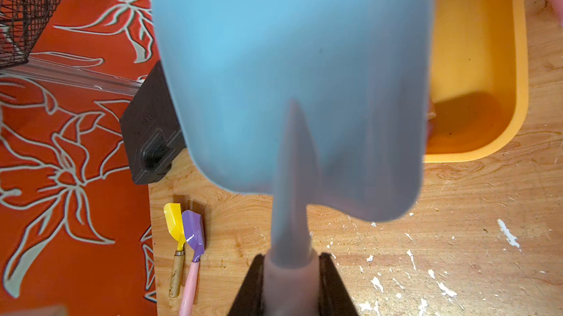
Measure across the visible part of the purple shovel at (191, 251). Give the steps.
True span ≈ 21.9 cm
Opposite edges: (190, 314), (193, 212)
Span in pixels = √((193 - 190)² + (314 - 212)²) = 102 px
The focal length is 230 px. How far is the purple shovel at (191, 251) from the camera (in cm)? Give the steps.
Depth = focal length · true span / span in pixels = 230 · 21.9 / 102 = 49.4 cm
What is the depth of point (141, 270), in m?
0.618
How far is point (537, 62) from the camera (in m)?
0.241
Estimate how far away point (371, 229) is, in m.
0.319
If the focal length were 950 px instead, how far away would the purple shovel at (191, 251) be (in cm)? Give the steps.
Depth = focal length · true span / span in pixels = 950 · 21.9 / 102 = 204.0 cm
